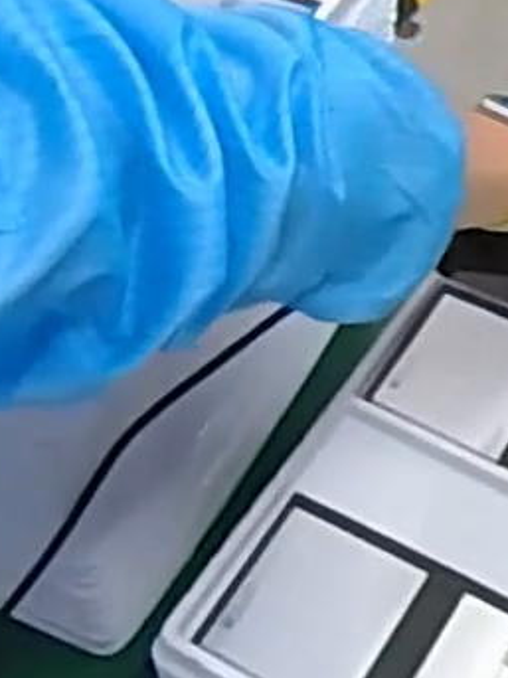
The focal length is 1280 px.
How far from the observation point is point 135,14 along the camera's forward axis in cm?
38.7

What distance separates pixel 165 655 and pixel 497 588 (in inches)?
6.25

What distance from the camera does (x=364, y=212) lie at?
45.7 cm

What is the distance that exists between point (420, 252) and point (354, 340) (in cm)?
22.8

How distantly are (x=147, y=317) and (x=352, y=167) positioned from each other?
0.109m

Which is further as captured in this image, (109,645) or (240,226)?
(109,645)

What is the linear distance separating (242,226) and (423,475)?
10.78 inches

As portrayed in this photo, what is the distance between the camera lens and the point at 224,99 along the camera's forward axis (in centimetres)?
39.6

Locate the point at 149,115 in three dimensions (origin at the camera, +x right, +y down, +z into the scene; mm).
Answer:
(-30, -64, 369)

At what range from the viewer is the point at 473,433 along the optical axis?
0.650 metres

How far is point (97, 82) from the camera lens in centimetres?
37.2

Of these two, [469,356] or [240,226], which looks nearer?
[240,226]

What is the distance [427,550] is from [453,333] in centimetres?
13.8

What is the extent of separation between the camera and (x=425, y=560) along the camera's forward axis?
0.609 m

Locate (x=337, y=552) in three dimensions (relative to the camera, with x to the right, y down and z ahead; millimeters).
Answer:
(41, 104, 618)

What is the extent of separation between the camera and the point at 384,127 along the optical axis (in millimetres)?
452

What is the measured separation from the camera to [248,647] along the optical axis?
591 millimetres

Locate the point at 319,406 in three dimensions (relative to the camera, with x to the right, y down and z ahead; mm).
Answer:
(34, 35, 664)

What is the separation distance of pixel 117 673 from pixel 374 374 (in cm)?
20.7

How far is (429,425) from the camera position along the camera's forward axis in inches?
25.82
